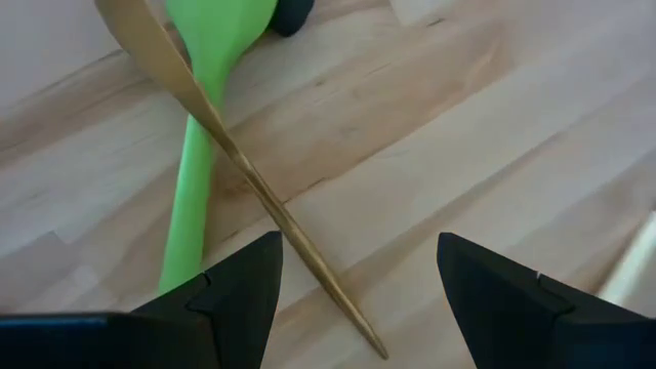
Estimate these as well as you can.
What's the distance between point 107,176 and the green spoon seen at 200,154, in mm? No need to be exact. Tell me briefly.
The distance is about 39 mm.
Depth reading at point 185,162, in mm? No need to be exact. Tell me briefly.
Maybe 125 mm.
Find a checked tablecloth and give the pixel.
I can't answer that: there isn't a checked tablecloth in the photo.
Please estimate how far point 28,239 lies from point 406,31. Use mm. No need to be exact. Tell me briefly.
About 174 mm, straight-line.
